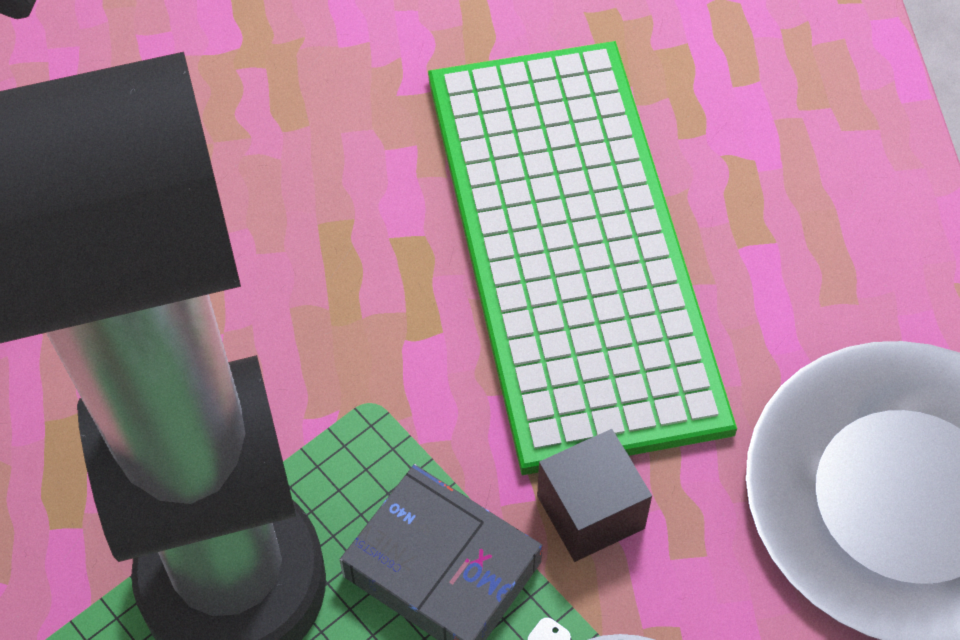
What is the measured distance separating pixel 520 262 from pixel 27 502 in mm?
329

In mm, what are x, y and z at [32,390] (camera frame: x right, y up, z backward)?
(-271, -43, -998)

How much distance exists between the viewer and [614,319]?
39.58 inches

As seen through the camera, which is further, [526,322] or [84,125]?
[526,322]

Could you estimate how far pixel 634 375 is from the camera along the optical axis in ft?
3.23

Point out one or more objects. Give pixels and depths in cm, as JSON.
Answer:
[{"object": "keyboard", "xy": [576, 256], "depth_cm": 102.6}, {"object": "cube", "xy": [593, 495], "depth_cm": 91.1}]

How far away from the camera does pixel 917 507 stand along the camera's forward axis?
3.129 ft

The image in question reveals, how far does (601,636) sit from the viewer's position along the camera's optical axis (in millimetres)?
881

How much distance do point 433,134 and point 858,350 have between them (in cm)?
31.3

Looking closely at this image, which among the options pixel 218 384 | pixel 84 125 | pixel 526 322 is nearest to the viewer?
pixel 84 125

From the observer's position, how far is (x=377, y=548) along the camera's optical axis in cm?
91.6

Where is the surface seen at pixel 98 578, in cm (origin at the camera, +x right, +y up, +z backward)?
(-21.7, -14.7, -93.6)

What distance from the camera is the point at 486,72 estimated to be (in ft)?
3.61

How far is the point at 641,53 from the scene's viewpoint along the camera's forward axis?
113.0 cm

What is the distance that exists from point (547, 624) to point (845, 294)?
290mm

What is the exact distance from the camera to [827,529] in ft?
3.10

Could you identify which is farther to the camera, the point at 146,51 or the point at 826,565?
the point at 146,51

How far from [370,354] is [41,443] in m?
0.20
